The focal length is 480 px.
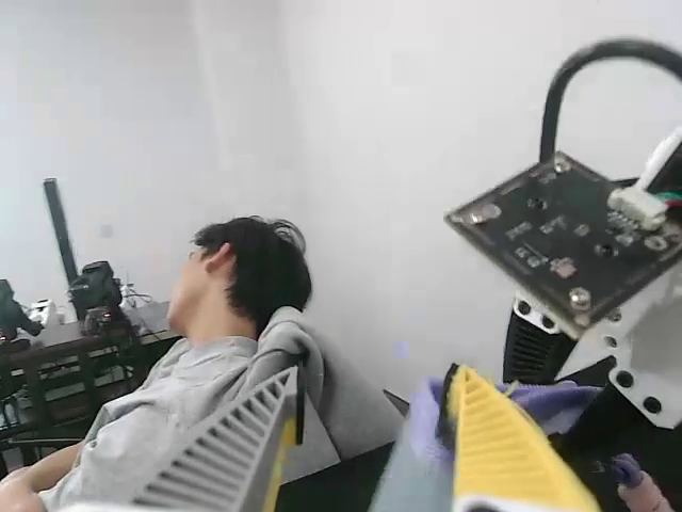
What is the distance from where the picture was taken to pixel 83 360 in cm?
137.7

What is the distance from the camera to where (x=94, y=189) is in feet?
7.64

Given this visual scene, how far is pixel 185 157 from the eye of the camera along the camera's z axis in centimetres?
239.5

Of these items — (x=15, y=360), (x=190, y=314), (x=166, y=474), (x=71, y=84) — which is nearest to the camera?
(x=166, y=474)

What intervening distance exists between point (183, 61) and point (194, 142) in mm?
380

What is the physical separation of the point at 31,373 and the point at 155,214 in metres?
1.21

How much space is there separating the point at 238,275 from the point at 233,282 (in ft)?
0.04

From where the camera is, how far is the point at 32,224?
227.9 cm

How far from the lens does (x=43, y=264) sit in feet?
7.55

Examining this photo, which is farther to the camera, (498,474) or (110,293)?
(110,293)

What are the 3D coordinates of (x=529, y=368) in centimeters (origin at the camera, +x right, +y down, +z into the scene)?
(8.9, 5.2, 21.6)

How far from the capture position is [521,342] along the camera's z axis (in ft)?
0.70

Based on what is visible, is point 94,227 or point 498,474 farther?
point 94,227

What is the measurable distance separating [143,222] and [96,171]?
317 mm

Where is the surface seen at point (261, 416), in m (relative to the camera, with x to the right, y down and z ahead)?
(-0.014, 0.033, 0.098)

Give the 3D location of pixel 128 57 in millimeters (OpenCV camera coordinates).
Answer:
(-940, -907, 2284)

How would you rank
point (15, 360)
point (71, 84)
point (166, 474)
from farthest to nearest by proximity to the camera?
point (71, 84) > point (15, 360) > point (166, 474)

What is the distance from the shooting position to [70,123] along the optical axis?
227.3 centimetres

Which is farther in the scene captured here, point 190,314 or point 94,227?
point 94,227

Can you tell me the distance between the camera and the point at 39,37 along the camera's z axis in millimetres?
2192

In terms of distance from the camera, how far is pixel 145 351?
4.705ft

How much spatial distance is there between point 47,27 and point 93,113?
0.41 metres

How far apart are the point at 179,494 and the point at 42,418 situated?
5.120 ft
